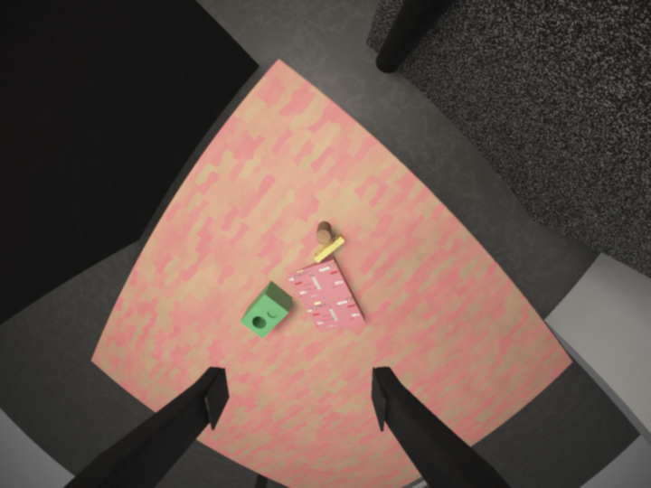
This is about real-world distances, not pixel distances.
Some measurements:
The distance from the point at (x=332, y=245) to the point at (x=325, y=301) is 0.11 m.
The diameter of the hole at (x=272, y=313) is 0.02 m.
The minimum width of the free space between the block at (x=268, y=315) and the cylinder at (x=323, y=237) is 0.13 m.
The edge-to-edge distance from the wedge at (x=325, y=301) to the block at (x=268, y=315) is 0.01 m.
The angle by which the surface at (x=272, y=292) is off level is 90°.
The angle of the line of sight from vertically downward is 17°.
